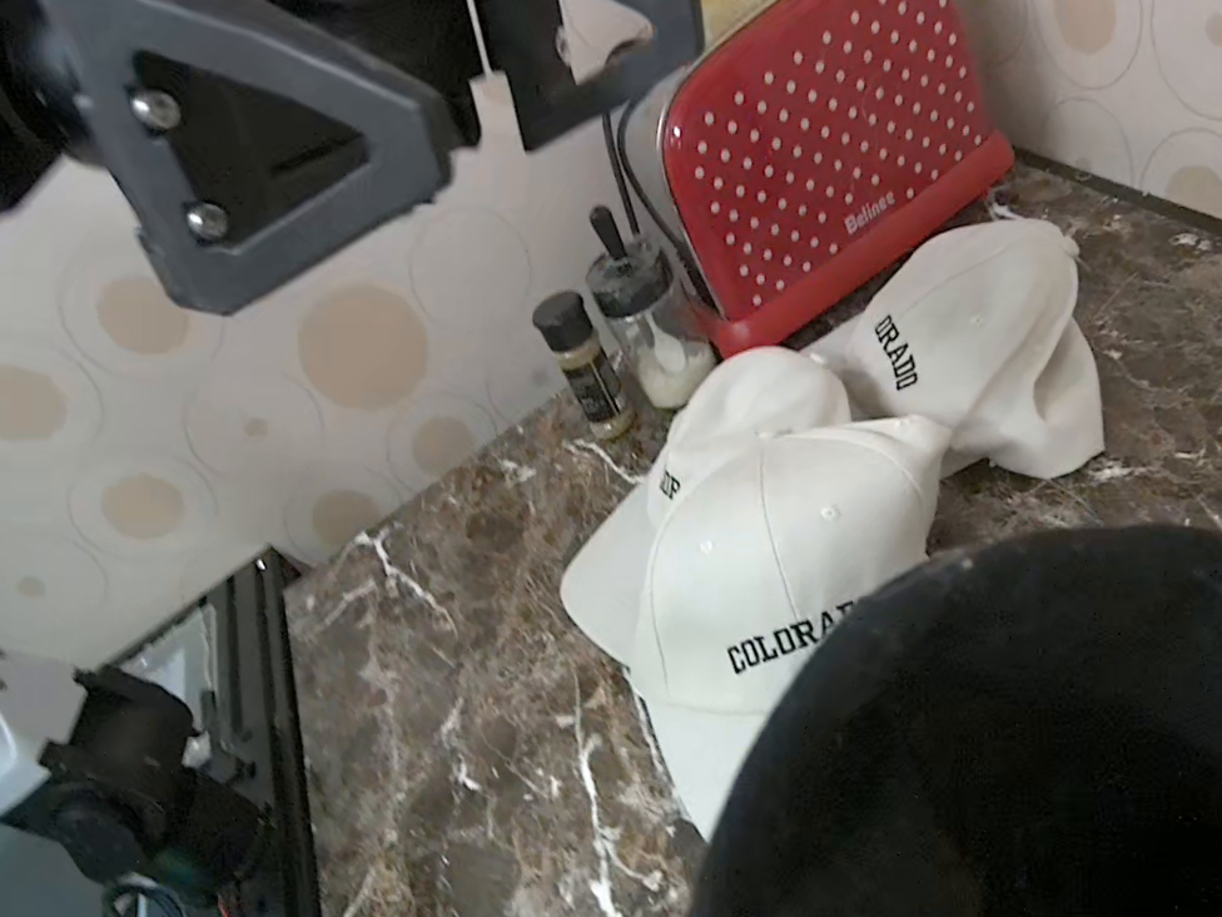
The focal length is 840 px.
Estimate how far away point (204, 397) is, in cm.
69.3
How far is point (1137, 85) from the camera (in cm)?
60.2
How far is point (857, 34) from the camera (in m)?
0.573
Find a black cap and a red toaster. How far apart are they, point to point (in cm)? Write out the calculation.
Black cap: pixel (561, 322), depth ≈ 61.4 cm
Red toaster: pixel (811, 150), depth ≈ 59.5 cm
Difference across the image ≈ 21.1 cm
Depth difference = 61.4 - 59.5 = 1.9 cm
Straight-line distance = √(difference across the image² + depth difference²) = √(21.1² + 1.9²) = 21.2 cm
